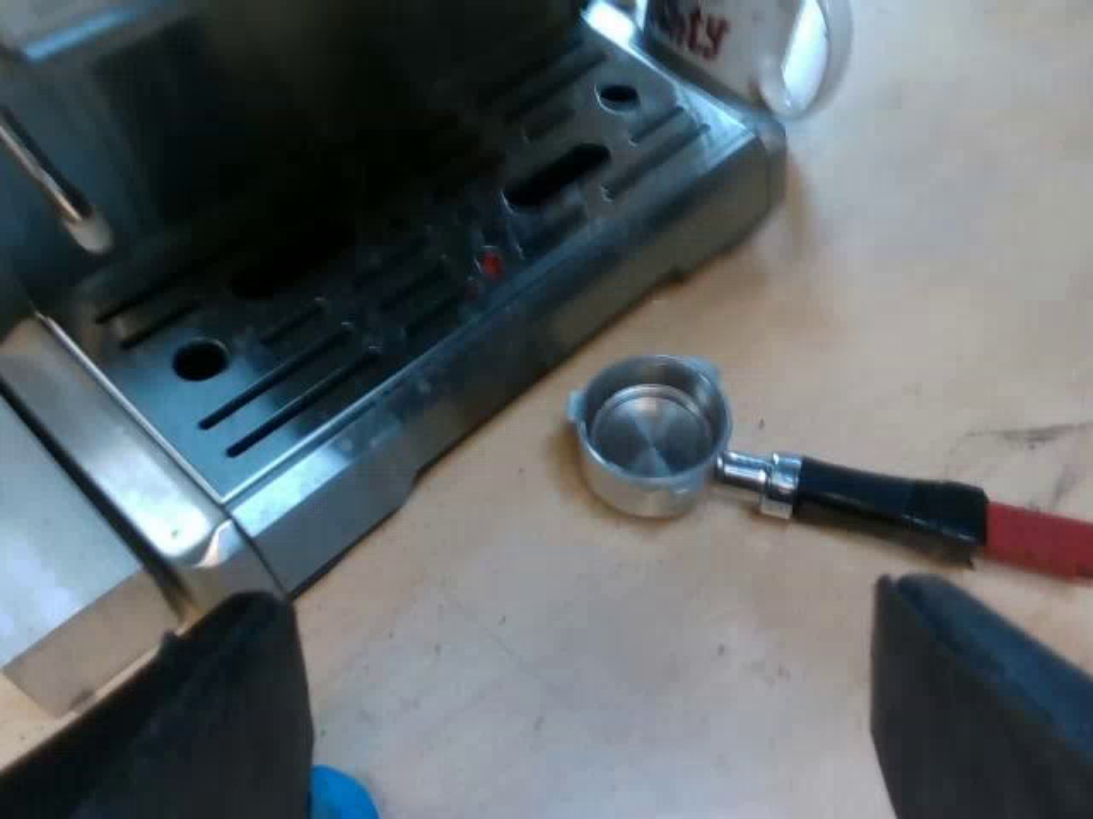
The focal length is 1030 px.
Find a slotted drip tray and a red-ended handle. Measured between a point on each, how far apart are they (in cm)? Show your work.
Slotted drip tray: at (248, 340), depth: about 37.9 cm
Red-ended handle: at (1037, 541), depth: about 38.9 cm
Difference across the image: about 30.1 cm
Depth difference = 38.9 - 37.9 = 1.0 cm
Total distance = sqrt(difference across the image^2 + depth difference^2) = sqrt(30.1^2 + 1.0^2) = 30.1 cm
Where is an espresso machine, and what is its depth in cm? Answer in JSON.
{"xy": [304, 231], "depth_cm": 41.0}
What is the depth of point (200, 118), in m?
0.380
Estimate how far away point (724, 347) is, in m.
0.460
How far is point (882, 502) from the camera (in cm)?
39.6
